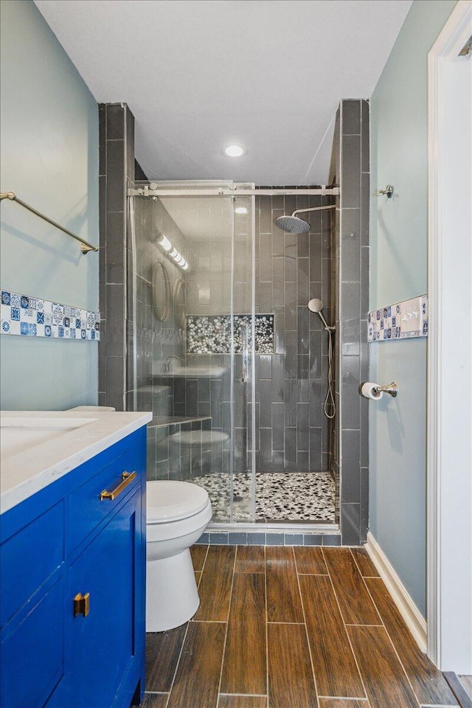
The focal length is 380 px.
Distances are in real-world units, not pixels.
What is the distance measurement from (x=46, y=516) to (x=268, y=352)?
2744mm

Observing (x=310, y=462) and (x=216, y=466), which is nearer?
(x=216, y=466)

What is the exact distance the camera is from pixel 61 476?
702 millimetres

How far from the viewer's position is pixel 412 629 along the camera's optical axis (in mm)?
1461

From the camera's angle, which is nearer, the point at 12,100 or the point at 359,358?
the point at 12,100

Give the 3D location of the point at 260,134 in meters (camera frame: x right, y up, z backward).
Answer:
(0.15, 1.38, -2.41)

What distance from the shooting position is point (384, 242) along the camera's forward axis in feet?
6.21

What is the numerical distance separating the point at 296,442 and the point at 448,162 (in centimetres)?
245

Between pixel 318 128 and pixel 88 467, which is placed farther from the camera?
pixel 318 128

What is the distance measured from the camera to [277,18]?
5.21 ft

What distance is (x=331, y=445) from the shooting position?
321cm

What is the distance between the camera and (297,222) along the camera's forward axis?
2680mm

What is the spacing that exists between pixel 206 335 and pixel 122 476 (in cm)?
125

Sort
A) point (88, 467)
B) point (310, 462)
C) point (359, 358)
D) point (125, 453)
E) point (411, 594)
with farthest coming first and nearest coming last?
point (310, 462), point (359, 358), point (411, 594), point (125, 453), point (88, 467)

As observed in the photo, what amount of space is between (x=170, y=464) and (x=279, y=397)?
52.6 inches

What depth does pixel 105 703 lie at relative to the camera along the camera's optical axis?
0.90 metres

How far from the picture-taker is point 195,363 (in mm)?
2191

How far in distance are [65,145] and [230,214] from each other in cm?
88

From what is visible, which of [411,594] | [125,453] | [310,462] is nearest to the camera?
[125,453]

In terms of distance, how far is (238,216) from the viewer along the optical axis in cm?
219

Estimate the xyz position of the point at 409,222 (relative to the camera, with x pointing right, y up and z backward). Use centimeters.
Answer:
(71, 54, -157)

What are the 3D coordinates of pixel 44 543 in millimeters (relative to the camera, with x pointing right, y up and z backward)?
(-325, -322, -653)

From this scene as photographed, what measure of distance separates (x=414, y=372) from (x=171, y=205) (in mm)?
1593
